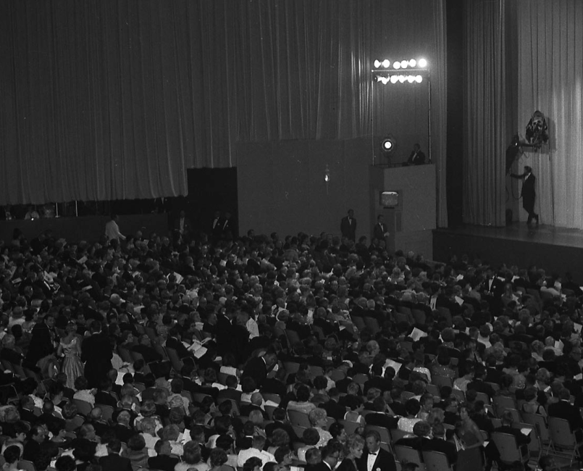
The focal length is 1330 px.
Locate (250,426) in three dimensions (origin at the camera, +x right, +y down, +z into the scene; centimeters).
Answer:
(-39, 178, 1235)

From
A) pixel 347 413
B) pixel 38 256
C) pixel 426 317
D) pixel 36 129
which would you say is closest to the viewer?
pixel 347 413

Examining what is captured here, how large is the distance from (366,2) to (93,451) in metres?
19.5

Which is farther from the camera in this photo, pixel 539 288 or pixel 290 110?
pixel 290 110

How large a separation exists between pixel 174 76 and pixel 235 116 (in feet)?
5.34

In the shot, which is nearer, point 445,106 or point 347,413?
point 347,413

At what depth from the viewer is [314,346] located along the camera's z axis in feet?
52.1

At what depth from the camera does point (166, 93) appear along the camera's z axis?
95.0ft

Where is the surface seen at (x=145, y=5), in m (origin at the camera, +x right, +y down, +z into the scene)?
(-3.14, -4.96, 28.69)

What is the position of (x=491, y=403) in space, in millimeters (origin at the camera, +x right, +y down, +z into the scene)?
(2166, 1825, 14383)

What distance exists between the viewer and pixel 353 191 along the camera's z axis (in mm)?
28943

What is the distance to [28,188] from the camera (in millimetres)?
27936

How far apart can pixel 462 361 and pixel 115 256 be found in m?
7.96

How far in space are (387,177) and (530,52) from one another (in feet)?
14.4

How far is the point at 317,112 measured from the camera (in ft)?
97.5

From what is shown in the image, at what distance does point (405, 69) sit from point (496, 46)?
2.04 meters

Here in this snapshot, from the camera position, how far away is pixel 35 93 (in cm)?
2791

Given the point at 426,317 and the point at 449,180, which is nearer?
the point at 426,317

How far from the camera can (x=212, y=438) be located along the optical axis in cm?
1235

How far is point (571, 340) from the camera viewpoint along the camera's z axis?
16437mm

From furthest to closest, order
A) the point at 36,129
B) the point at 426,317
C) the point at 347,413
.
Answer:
the point at 36,129, the point at 426,317, the point at 347,413

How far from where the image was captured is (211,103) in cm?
2931

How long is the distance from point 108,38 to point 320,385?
16.1 metres
